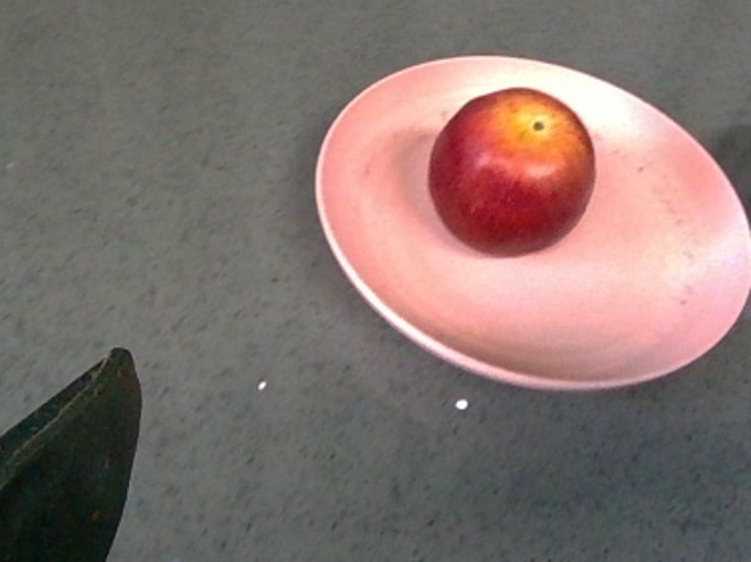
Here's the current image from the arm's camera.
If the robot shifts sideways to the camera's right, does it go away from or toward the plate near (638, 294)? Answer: Toward
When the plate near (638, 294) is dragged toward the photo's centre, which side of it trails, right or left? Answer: Right
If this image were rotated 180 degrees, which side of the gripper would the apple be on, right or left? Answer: Left
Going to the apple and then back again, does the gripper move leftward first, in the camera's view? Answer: No
